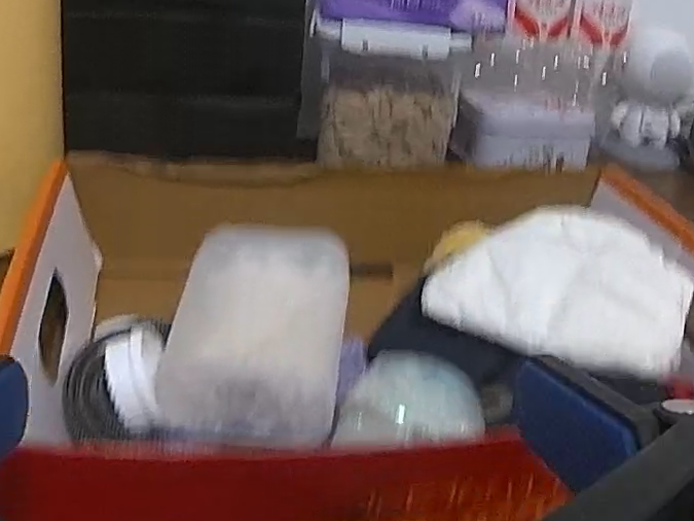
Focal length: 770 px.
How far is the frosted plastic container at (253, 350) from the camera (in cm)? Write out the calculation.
True span ≈ 6.4 cm
Edges: (172, 324), (340, 344)
Apparent span = √((340 - 172)² + (344 - 324)²) = 169 px
Distance = focal length × true span / apparent span = 770 × 6.4 / 169 = 29.2 cm
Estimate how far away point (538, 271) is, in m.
0.314
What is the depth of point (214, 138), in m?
0.570
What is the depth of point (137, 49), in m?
0.547
